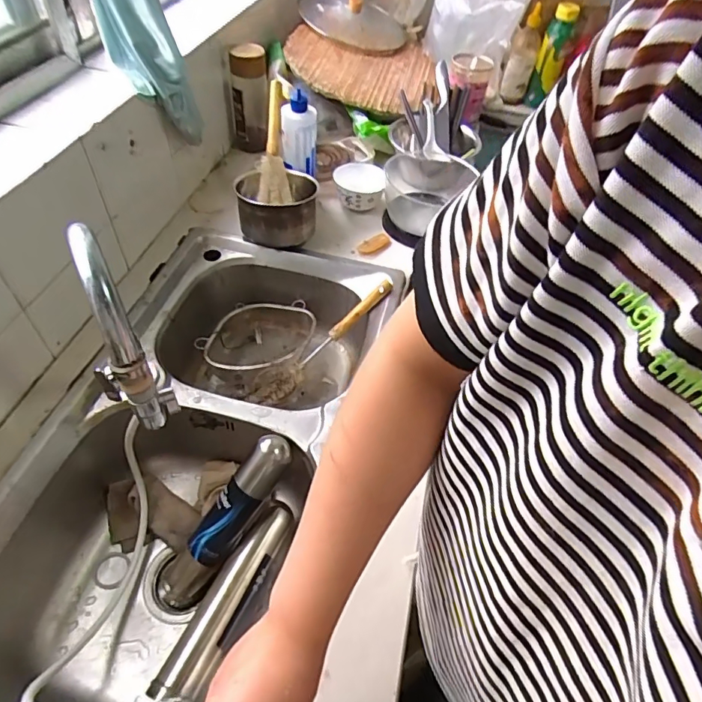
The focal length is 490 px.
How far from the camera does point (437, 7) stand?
3.949 ft

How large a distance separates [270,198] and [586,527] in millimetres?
790

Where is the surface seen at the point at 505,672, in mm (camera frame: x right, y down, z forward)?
(98, 203, 308)

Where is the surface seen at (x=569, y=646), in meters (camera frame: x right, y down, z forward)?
(0.117, 0.159, 0.260)

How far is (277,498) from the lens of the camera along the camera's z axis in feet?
2.397

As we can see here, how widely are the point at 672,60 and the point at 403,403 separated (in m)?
0.226

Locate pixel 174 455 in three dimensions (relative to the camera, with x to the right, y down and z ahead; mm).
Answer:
(-277, 164, 768)

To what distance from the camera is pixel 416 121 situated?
41.67 inches

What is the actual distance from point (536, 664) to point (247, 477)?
0.442m

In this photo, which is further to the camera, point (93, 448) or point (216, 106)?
point (216, 106)

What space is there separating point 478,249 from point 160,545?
662mm

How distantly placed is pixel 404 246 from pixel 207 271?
0.363 meters

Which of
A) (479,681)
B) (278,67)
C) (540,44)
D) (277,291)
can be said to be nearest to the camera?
(479,681)

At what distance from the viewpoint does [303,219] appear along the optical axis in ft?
2.754

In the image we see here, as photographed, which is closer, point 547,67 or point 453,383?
point 453,383

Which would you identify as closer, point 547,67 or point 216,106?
point 216,106

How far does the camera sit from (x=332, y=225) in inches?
38.76

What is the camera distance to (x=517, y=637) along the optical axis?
0.961 feet

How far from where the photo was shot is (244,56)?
0.958m

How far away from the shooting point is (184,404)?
0.687 metres

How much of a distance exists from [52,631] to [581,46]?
5.392 ft

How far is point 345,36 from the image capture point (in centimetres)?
120.4

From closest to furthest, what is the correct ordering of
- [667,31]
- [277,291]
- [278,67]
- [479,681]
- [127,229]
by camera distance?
1. [667,31]
2. [479,681]
3. [127,229]
4. [277,291]
5. [278,67]
